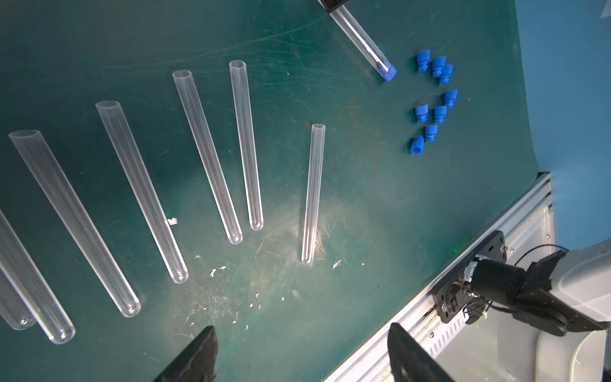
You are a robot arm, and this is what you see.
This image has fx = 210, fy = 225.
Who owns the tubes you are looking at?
I can't tell from the picture who owns them.
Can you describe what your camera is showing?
Several clear tubes lie on a scuffed dark-green surface near a cluster of small blue stoppers, with robot equipment mounted on a metal rail at the side.
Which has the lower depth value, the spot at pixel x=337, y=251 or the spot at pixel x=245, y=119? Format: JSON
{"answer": "spot at pixel x=245, y=119"}
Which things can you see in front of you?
Clear tubes, blue stoppers, a green work surface and part of a robot arm
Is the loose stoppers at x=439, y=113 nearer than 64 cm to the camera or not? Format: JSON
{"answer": true}
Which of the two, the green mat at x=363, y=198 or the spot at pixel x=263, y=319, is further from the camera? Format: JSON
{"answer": "green mat at x=363, y=198"}
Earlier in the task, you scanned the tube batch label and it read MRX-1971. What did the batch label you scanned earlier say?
MRX-1971
